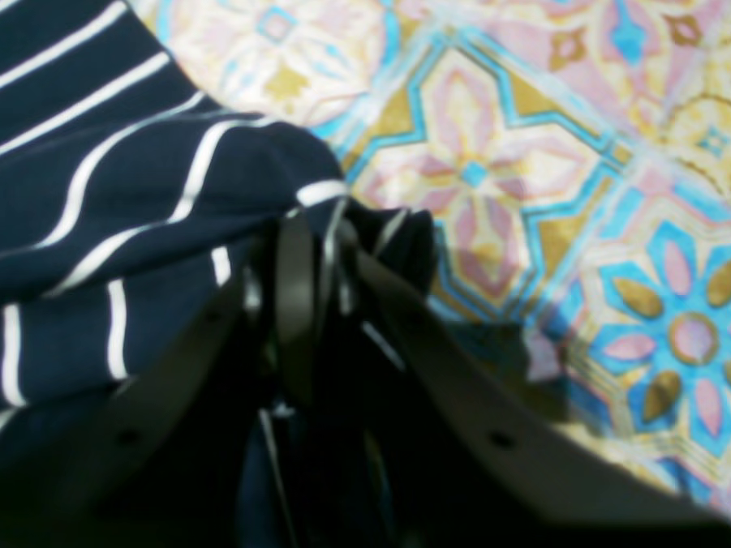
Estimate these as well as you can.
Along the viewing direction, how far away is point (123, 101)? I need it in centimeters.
13.6 cm
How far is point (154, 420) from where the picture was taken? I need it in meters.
0.057 m
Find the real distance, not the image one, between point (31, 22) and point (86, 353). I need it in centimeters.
11.5 cm
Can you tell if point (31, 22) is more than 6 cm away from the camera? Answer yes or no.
yes
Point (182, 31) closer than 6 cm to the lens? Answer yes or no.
no
